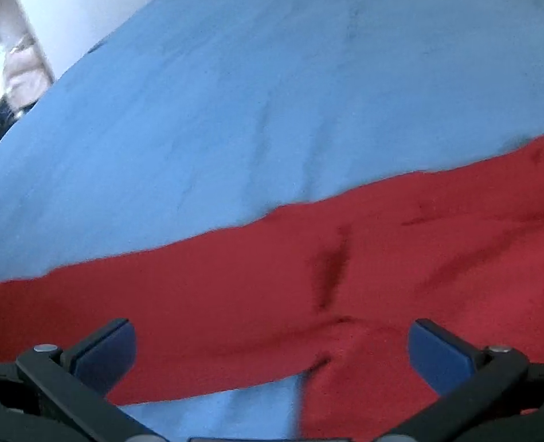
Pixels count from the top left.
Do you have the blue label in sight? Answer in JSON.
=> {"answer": false}
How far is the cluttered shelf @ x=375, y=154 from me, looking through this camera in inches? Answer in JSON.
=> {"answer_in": null}
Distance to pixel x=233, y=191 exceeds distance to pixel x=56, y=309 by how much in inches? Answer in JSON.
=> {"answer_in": 2.9}
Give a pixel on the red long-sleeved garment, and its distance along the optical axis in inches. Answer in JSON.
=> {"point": [464, 258], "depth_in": 11.0}
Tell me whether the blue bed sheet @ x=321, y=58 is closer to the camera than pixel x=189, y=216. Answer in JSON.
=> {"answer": false}
